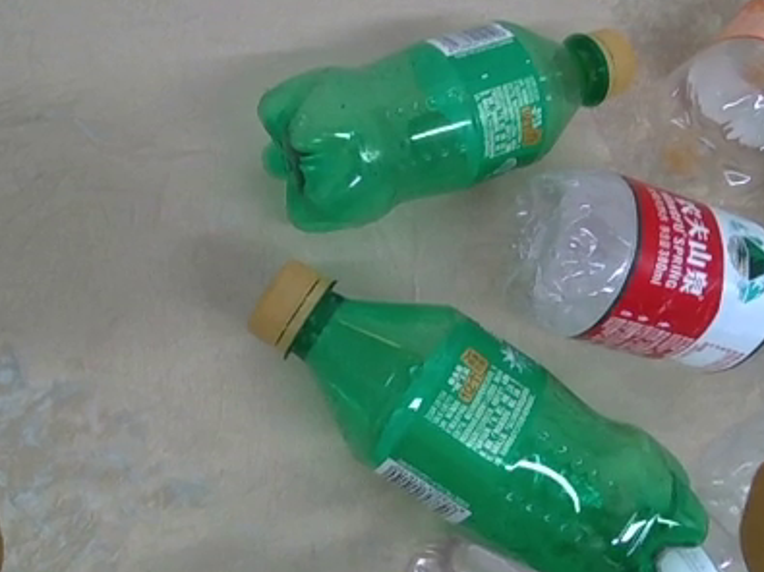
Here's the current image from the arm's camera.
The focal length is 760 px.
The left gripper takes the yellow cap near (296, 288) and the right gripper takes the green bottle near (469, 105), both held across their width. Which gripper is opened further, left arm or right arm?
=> Right arm.
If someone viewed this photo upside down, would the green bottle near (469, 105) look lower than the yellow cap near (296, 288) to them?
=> Yes.
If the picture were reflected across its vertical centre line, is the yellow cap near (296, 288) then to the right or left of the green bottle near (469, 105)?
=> Right.
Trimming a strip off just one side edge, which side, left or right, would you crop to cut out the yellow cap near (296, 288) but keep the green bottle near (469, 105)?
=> Left.
